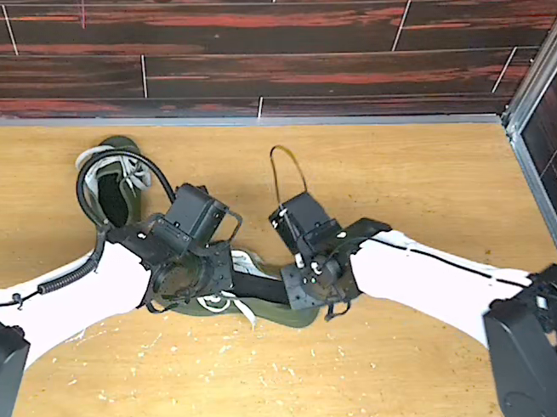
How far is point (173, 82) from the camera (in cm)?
117.6
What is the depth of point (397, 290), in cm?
62.4
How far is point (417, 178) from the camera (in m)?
1.14
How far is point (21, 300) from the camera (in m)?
0.52
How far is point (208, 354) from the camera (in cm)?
92.9
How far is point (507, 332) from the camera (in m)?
0.48
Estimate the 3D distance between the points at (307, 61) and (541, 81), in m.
0.45
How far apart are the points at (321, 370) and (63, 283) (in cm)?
50.3
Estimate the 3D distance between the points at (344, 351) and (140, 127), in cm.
56.4
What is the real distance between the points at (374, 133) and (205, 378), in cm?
58.7
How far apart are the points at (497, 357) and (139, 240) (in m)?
0.35
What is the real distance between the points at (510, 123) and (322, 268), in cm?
77.2
